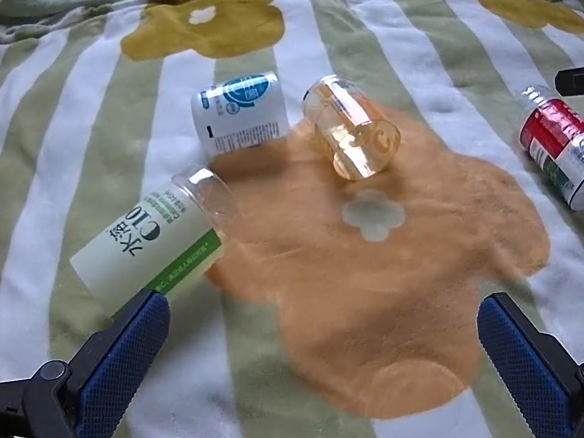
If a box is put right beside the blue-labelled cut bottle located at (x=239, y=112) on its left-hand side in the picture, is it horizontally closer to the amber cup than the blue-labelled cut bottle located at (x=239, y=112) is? No.
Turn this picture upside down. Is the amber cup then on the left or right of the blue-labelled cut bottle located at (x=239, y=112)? Left.
